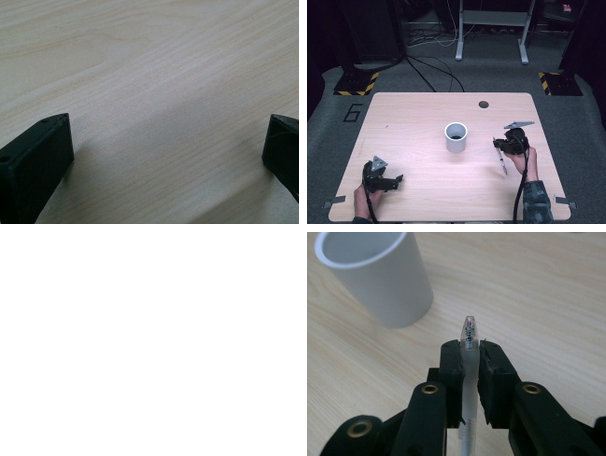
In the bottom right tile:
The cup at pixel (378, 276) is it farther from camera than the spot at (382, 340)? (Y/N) N.
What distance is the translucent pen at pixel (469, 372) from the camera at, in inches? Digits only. 3.7
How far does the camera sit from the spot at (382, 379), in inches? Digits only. 8.3
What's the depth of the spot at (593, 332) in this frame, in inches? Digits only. 8.2
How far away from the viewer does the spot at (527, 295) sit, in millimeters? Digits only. 237
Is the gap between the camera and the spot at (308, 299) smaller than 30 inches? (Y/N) Y.
